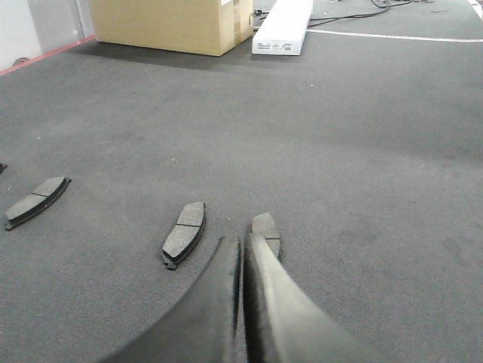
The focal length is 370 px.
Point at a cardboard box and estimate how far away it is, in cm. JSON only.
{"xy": [201, 26], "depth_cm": 105.2}
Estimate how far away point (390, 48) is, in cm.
111.0
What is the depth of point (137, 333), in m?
0.368
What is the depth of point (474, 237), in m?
0.461
